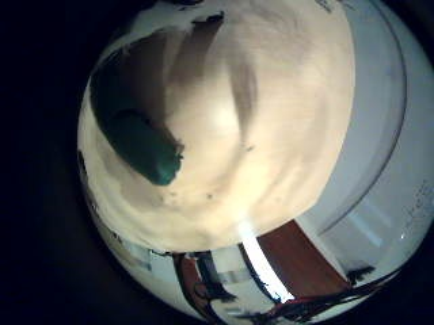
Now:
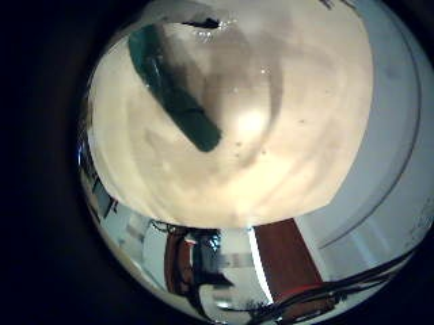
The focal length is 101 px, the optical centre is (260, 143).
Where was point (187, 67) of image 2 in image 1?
moved
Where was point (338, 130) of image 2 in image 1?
[311, 141]
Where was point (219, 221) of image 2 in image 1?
[203, 246]
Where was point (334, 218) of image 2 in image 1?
[328, 205]
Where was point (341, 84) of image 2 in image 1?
[308, 76]
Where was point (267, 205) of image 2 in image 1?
[244, 229]
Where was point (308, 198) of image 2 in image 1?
[290, 210]
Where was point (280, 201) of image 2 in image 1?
[256, 223]
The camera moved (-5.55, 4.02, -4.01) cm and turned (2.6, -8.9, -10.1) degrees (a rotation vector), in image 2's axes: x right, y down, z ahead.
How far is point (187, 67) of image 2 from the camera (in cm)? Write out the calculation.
Same point in image 1: it moved, so can't triangulate
Depth by eye ~ 7.9 cm
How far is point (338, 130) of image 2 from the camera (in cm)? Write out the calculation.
Same point in image 1: (311, 141)
Lens distortion: too large to triangulate
Depth by eye ~ 15.8 cm
